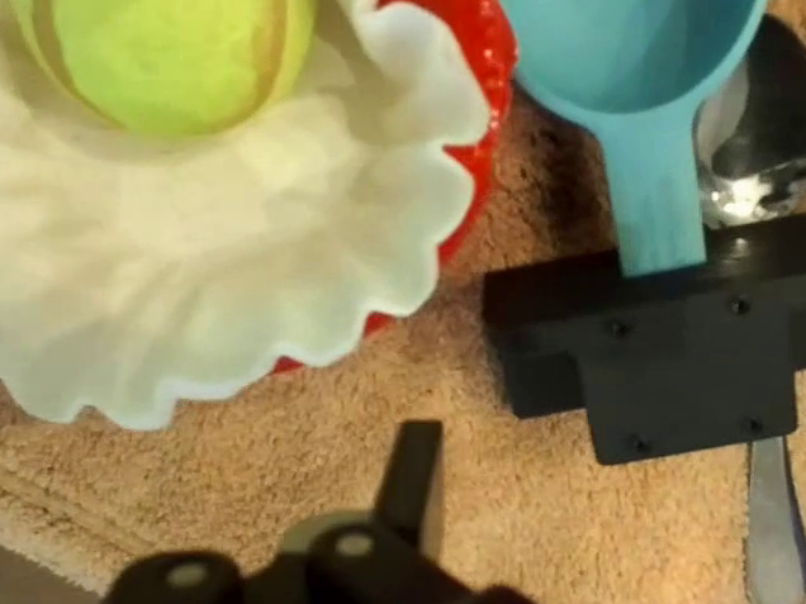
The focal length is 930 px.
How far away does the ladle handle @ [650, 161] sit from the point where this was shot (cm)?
About 23.2 centimetres
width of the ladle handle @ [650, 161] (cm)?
About 2.2 centimetres
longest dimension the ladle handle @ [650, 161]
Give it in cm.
About 4.0 centimetres
